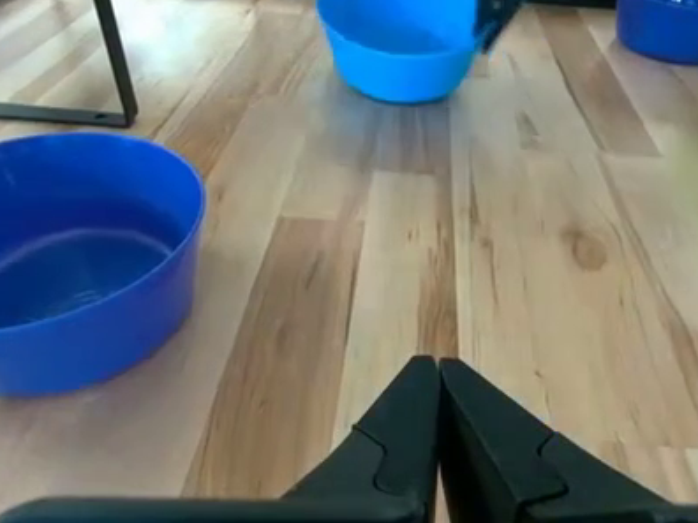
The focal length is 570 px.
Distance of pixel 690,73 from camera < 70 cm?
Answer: yes
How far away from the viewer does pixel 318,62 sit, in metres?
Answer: approx. 0.432 m
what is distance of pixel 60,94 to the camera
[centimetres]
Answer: approx. 38.3 cm
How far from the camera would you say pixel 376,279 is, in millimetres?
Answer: approx. 249 mm
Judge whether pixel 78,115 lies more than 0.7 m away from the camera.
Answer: no
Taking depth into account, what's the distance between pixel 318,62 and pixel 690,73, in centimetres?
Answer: approx. 28.8 cm
